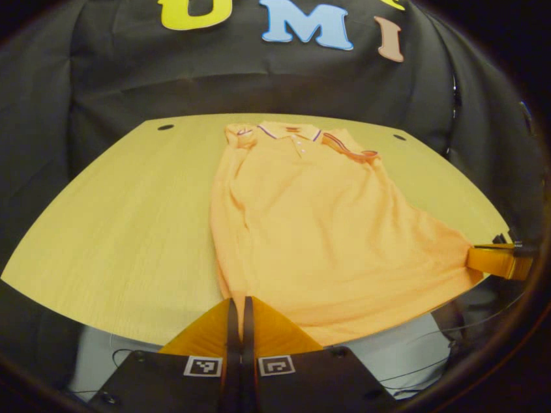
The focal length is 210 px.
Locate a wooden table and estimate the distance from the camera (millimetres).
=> 115,227, 240 millimeters
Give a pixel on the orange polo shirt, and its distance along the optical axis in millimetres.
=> 317,227, 280 millimeters
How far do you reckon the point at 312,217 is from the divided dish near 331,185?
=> I can't find the divided dish in this picture.
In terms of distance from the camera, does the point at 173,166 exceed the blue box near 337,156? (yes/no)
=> I can't find the blue box in this picture.
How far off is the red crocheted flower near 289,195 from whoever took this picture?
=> I can't answer that: there isn't a red crocheted flower in the photo.
